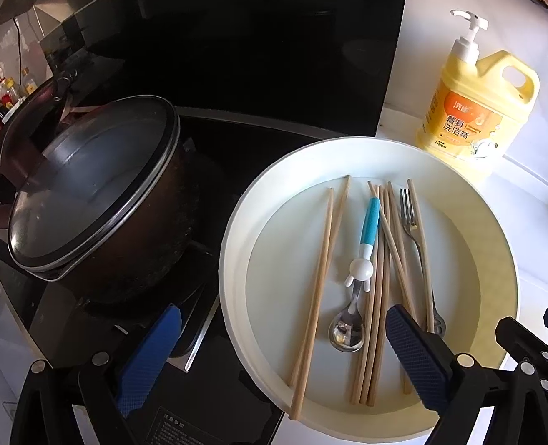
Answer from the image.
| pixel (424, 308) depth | 8.3 inches |
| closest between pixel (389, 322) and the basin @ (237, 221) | pixel (389, 322) |
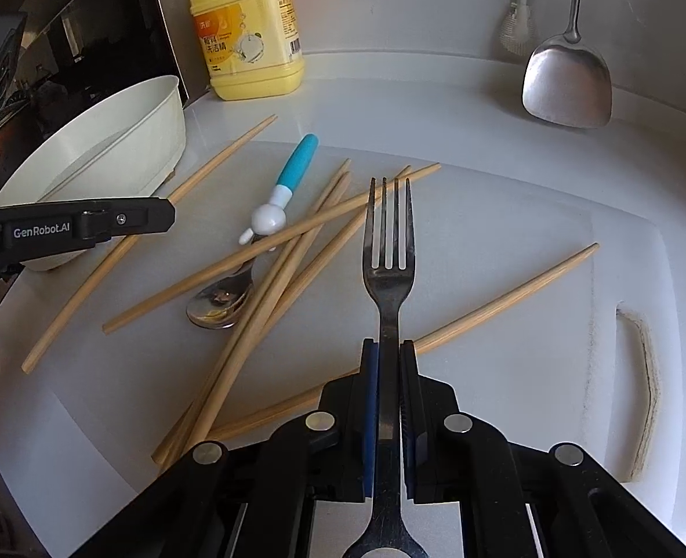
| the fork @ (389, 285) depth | 5.8 inches |
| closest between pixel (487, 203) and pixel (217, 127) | pixel (487, 203) |
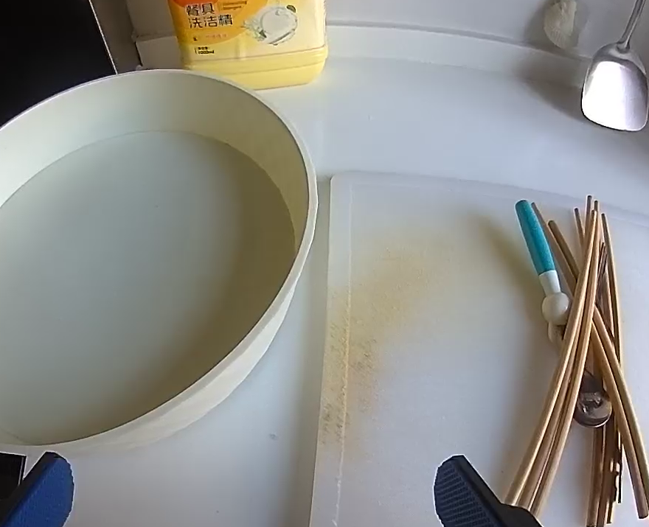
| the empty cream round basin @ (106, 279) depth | 10.6 inches |
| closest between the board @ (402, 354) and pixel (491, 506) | pixel (491, 506) |
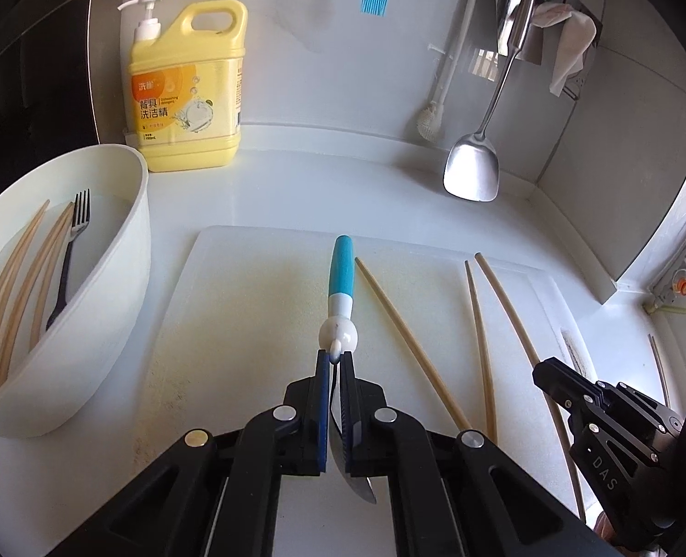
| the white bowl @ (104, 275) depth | 4.0 inches |
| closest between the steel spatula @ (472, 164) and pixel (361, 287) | pixel (361, 287) |
